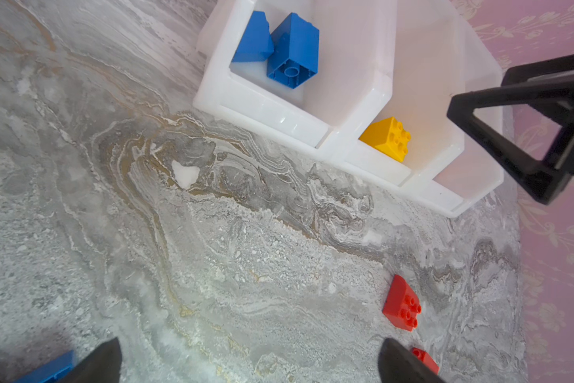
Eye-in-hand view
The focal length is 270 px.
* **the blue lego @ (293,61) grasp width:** 37 mm
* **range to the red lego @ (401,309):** 296 mm
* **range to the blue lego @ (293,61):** 216 mm
